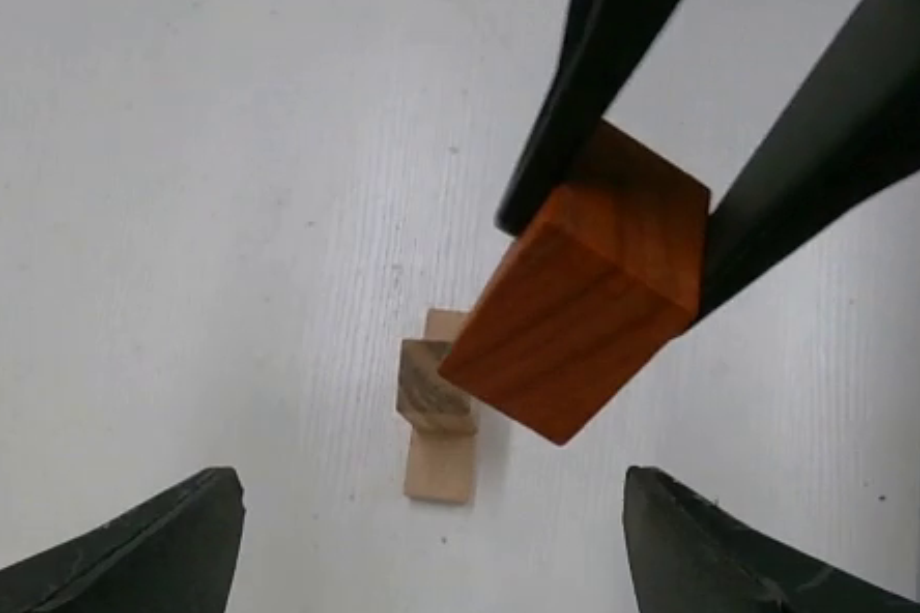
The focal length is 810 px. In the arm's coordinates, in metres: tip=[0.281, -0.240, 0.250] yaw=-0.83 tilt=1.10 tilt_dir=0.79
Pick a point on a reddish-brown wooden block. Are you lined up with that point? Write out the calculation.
Reddish-brown wooden block: pixel (597, 284)
Spot straight below the gripper: (498, 538)
Error right in the image: about 0.032 m
Error up in the image: about 0.032 m
Image right, in the arm's axes = (cos(yaw), sin(yaw)) = (cos(-0.83), sin(-0.83)) = (0.675, -0.738)
Image up, in the arm's axes = (-sin(yaw), cos(yaw)) = (0.738, 0.675)
Move = error right * image right + error up * image up = 0.032 * (0.675, -0.738) + 0.032 * (0.738, 0.675) = (0.045, -0.002) m
New position = tip + move = (0.281, -0.240) + (0.045, -0.002) = (0.326, -0.242) m
Length of the move = sqrt(0.045^2 + (-0.002)^2) = 0.045 m
Lined up (within 0.02 m)? 0.045 >= 0.02, so no
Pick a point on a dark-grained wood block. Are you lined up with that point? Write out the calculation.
Dark-grained wood block: pixel (440, 409)
Spot straight below the gripper: (498, 538)
Error right in the image: about -0.022 m
Error up in the image: about 0.055 m
Image right, in the arm's axes = (cos(yaw), sin(yaw)) = (cos(-0.83), sin(-0.83)) = (0.675, -0.738)
Image up, in the arm's axes = (-sin(yaw), cos(yaw)) = (0.738, 0.675)
Move = error right * image right + error up * image up = -0.022 * (0.675, -0.738) + 0.055 * (0.738, 0.675) = (0.026, 0.053) m
New position = tip + move = (0.281, -0.240) + (0.026, 0.053) = (0.307, -0.187) m
Length of the move = sqrt(0.026^2 + 0.053^2) = 0.059 m
Lined up (within 0.02 m)? 0.059 >= 0.02, so no
